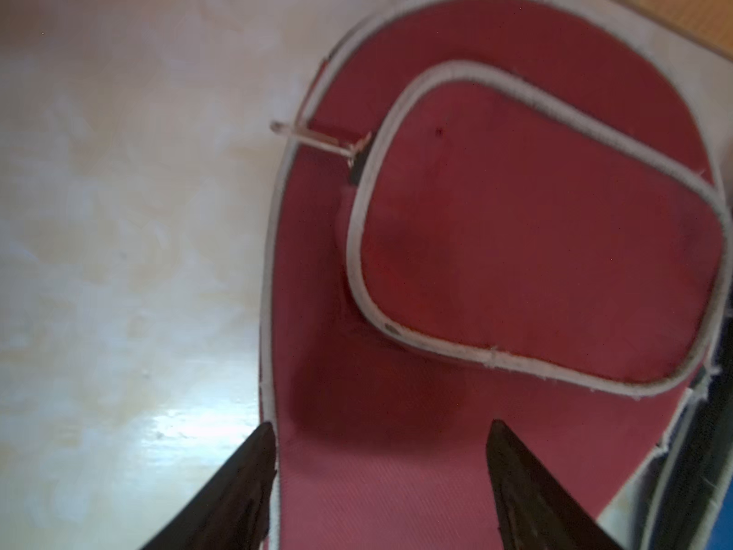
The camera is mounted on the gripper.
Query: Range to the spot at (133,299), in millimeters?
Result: Depth: 129 millimeters.
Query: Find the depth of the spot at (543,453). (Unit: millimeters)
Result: 127 millimeters or so.
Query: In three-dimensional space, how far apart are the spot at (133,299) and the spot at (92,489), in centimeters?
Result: Approximately 7.7 centimeters.
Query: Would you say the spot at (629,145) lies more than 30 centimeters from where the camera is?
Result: no
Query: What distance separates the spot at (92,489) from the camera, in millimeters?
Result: Depth: 135 millimeters.
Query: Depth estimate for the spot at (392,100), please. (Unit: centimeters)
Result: 10.1 centimeters or so.
